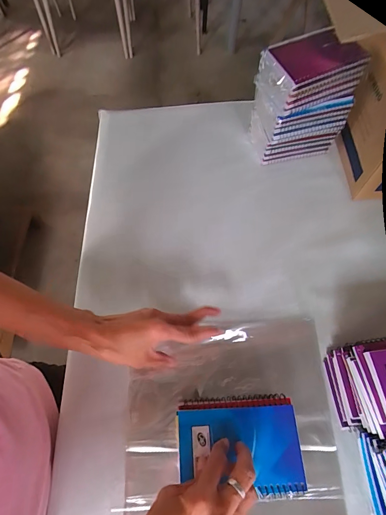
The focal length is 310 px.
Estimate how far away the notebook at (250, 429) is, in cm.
32.9
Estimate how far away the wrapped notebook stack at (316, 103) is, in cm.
54.6
